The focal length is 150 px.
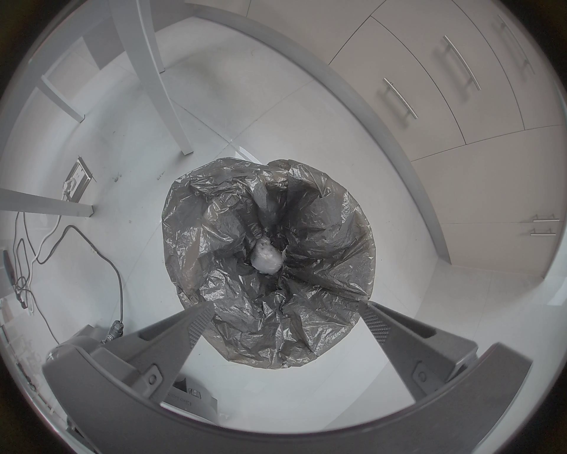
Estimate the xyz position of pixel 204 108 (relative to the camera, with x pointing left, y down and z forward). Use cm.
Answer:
(22.3, -33.8, 33.7)

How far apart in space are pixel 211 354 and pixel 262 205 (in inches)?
18.42

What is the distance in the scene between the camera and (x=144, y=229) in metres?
0.29

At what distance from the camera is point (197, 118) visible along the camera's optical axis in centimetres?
33.2

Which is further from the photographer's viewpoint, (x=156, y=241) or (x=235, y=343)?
(x=156, y=241)

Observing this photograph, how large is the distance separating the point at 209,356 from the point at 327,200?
1.669ft

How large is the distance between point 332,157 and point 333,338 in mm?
490

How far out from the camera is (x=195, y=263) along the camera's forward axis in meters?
0.11

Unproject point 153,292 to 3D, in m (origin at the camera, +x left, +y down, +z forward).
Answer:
(0.329, 0.164, 0.298)

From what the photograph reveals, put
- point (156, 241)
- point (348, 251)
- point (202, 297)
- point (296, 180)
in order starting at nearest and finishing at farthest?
point (202, 297) < point (296, 180) < point (348, 251) < point (156, 241)

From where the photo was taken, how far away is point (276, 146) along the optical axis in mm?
404

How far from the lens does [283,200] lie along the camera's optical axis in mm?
174

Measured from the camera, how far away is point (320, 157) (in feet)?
1.48

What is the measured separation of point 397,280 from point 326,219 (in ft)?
2.26

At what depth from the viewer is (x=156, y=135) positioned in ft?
0.96

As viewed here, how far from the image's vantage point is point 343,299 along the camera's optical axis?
20.0 centimetres

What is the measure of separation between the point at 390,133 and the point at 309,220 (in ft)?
1.80

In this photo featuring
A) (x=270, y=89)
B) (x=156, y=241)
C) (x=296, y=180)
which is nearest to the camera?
(x=296, y=180)

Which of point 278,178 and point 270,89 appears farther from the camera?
point 270,89

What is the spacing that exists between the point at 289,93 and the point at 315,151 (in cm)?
23.5

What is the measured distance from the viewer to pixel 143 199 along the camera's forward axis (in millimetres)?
291

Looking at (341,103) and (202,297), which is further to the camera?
(341,103)

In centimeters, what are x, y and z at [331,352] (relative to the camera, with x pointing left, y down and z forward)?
(-18.6, 48.1, 47.5)
